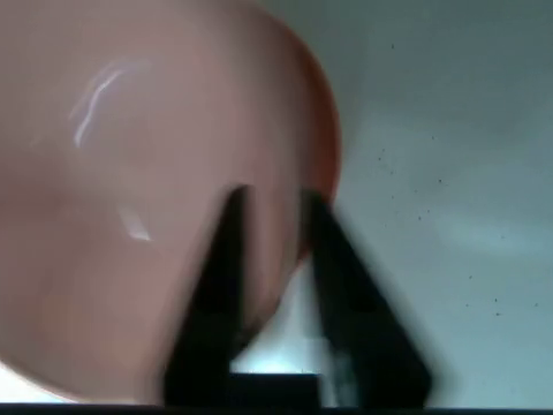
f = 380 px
**Question:** distance camera the point at 423,233
**Answer:** 163 mm

**Question:** how far the point at 423,233 from the point at 525,38
**Answer:** 111 mm

**Question:** The point at 426,37 is how far from the camera?
**Answer:** 188 mm

